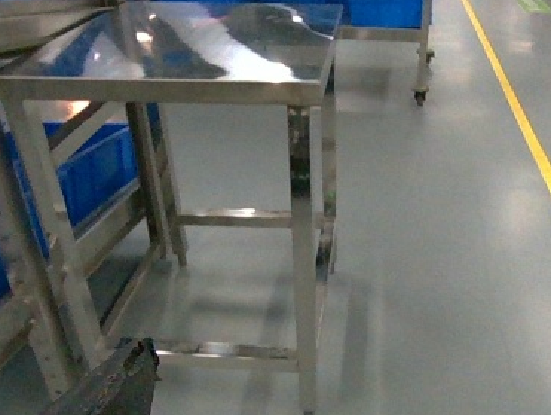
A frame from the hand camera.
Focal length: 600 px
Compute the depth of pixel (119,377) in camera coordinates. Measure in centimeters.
8.7

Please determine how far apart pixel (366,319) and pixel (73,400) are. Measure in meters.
1.582

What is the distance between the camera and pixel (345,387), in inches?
55.1

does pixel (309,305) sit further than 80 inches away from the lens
No

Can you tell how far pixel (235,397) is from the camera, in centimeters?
139.6

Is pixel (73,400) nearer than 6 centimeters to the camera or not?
No

